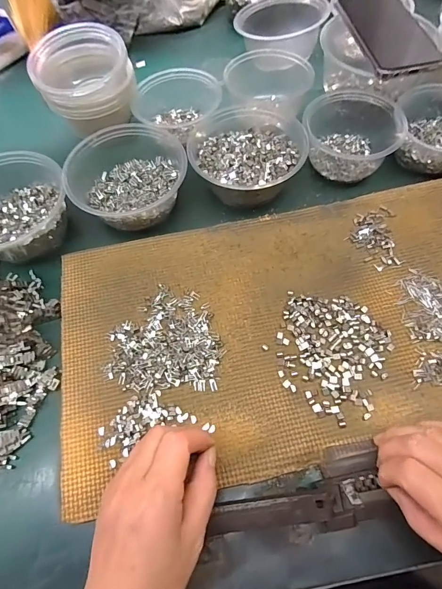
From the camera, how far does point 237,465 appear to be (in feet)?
0.943

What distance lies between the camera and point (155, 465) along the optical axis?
22.6cm

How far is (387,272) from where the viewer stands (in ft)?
1.191

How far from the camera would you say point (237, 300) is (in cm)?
35.8

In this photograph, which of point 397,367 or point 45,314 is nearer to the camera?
point 397,367

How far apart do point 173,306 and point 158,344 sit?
43 mm

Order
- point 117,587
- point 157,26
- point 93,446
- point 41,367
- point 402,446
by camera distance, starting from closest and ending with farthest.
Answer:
point 117,587 < point 402,446 < point 93,446 < point 41,367 < point 157,26

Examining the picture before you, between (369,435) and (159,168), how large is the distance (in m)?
0.362

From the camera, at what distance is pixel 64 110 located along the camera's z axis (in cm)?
41.6

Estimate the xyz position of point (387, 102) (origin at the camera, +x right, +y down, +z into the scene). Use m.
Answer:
(0.196, -0.226, 0.403)

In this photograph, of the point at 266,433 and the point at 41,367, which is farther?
the point at 41,367

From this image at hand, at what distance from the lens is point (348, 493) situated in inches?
10.39

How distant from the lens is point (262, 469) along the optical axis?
0.285 metres

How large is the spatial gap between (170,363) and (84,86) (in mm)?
388

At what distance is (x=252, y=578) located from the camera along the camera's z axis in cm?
26.4

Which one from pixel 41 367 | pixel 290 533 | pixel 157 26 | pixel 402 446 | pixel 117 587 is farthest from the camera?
pixel 157 26

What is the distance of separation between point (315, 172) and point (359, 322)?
8.35 inches

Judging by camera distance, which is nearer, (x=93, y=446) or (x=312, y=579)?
(x=312, y=579)

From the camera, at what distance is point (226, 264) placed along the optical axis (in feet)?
1.249

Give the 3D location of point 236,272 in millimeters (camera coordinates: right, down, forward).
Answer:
(17, -25, 375)

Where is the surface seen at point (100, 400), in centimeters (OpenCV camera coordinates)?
(-11.2, 9.8, 31.6)

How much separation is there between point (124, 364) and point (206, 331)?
85 millimetres

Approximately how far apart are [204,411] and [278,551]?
121 millimetres
